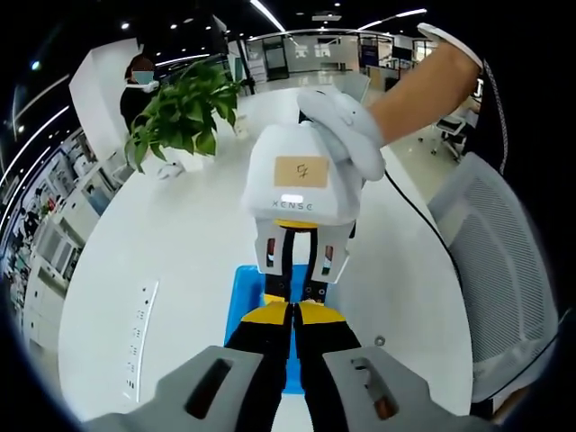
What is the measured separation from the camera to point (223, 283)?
0.972 feet

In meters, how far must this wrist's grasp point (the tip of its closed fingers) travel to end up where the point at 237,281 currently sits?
0.151

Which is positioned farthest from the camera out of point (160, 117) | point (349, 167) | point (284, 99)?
point (284, 99)

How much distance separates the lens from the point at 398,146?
1.863m

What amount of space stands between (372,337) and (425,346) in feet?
0.298

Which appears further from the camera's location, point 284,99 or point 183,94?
point 284,99

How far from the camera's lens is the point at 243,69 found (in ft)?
4.028

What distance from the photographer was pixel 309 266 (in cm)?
16.9

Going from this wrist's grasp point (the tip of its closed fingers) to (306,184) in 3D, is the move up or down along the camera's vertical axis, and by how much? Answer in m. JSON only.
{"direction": "up", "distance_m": 0.074}

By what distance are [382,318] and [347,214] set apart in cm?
21.8

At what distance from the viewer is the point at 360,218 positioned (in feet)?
1.148

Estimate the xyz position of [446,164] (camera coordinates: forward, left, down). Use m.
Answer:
(1.560, -1.752, -0.599)

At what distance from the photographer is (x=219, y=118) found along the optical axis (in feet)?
3.260

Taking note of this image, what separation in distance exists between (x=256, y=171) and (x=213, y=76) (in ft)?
1.750

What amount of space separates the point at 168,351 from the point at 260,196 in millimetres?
328

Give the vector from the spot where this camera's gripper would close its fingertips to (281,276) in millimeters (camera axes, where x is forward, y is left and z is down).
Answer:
(53, 13, -4)

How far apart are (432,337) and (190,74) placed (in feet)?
2.614

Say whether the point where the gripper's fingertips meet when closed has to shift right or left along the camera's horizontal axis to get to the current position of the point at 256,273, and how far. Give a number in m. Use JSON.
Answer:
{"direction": "left", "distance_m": 0.055}

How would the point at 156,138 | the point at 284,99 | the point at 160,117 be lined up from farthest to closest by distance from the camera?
the point at 284,99, the point at 156,138, the point at 160,117

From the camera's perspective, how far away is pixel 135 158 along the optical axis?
1.232 feet

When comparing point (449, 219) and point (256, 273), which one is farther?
point (449, 219)

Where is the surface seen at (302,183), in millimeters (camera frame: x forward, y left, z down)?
(89, -5, -16)

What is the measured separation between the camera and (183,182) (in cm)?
54.1

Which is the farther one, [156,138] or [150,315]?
[156,138]

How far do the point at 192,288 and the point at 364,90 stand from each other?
3.545ft

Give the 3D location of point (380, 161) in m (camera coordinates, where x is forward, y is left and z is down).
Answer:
(0.086, -0.044, -0.028)

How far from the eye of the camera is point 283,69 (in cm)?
457.9
